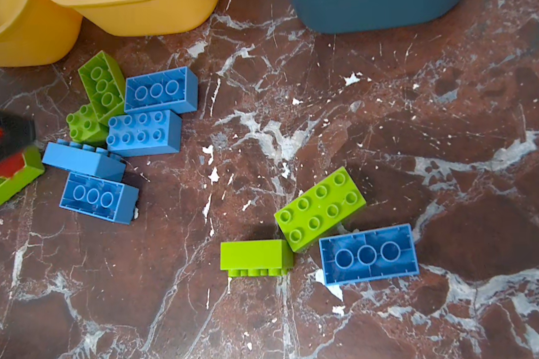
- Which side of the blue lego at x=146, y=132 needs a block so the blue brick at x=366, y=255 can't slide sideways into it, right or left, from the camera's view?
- right
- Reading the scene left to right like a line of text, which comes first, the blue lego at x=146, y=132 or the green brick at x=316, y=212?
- the blue lego
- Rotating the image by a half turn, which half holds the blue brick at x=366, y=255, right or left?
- left
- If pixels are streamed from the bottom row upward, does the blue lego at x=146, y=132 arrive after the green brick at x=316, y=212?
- yes
